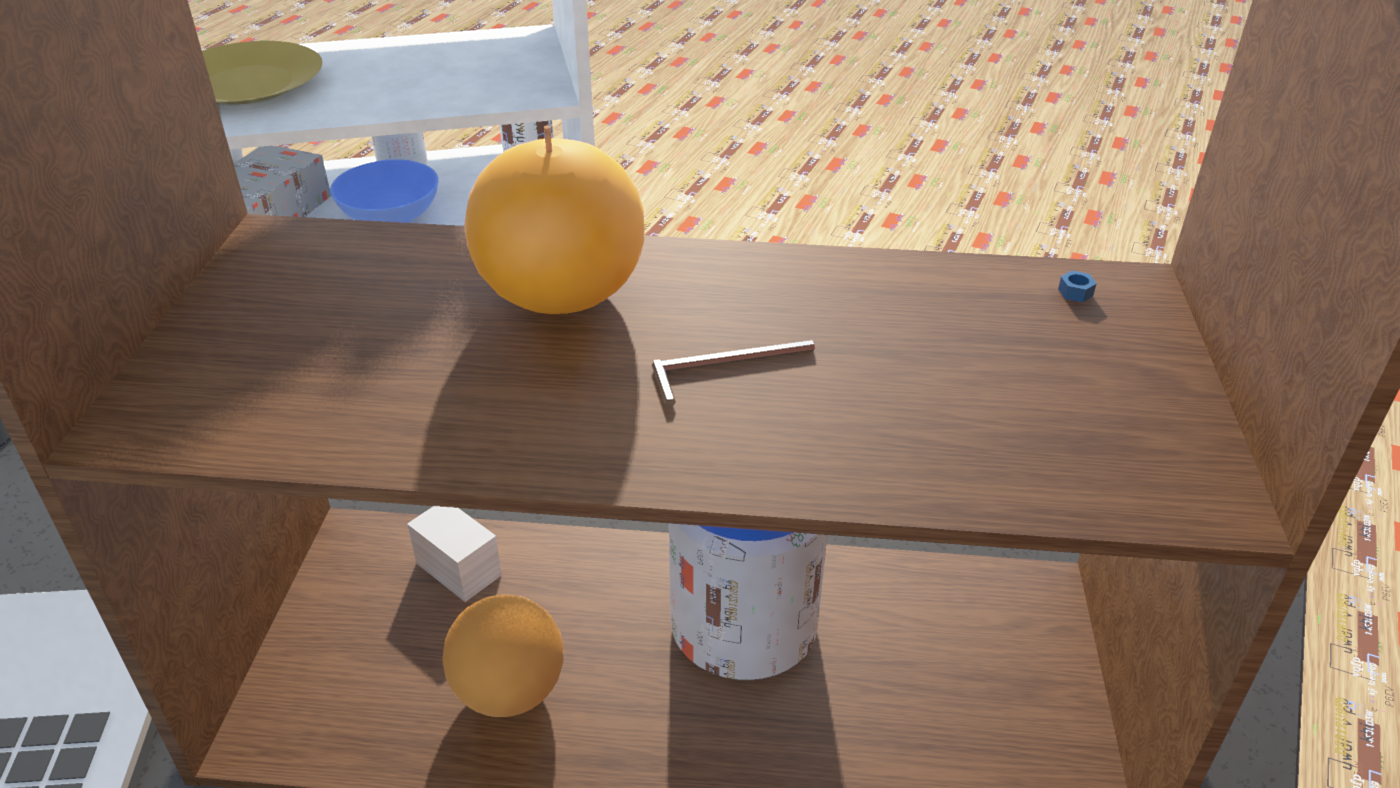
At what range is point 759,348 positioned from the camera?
0.45 metres

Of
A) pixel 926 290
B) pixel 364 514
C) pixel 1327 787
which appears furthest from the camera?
pixel 1327 787

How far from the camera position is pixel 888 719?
543 mm

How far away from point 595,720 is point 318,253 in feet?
0.83

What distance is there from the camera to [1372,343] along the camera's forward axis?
1.064ft

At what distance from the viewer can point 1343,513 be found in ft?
6.25

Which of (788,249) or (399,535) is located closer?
(788,249)

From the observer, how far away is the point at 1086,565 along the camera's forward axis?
1.986 ft

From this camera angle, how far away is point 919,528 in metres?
0.37

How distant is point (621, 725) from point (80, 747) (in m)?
0.25

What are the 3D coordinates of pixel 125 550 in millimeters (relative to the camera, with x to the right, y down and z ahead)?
(-229, 62, 450)

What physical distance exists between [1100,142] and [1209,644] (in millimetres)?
2798

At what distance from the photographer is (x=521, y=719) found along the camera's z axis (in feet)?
1.78

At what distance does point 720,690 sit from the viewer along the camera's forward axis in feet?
1.82

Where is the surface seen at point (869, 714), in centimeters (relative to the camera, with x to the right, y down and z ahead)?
(8.2, 15.5, 54.5)

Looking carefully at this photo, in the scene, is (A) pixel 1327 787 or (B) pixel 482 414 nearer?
(B) pixel 482 414

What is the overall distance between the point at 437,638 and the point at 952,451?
30.5 centimetres
